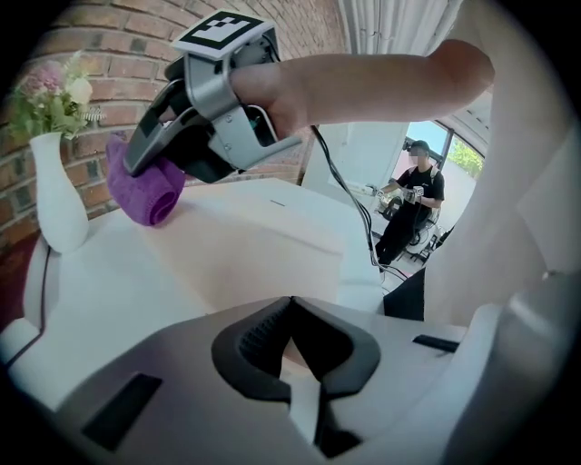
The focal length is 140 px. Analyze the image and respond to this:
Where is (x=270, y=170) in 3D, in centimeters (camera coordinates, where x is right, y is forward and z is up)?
(-14.0, 86.8, 41.2)

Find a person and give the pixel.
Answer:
(410,204)

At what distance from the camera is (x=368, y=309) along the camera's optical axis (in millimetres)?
202

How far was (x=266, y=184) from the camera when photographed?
678mm

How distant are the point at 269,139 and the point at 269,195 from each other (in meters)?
0.451

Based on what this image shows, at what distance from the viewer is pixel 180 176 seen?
0.119 metres

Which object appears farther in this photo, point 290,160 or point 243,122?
point 290,160

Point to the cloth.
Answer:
(141, 192)

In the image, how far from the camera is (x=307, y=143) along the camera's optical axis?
1226mm

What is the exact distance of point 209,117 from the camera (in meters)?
0.079

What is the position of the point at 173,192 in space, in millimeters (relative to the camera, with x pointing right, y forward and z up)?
(-126, 117, 41)

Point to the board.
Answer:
[259,245]

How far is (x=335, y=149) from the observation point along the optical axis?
44.98 inches

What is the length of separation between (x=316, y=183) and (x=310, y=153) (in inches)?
12.75

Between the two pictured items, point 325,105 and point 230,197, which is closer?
point 325,105

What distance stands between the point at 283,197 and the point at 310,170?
0.914 meters

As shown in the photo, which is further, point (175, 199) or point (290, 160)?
point (290, 160)

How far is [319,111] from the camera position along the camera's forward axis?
0.102 m

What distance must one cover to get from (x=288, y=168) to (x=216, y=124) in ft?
3.642

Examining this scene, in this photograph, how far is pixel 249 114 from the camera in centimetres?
9.5
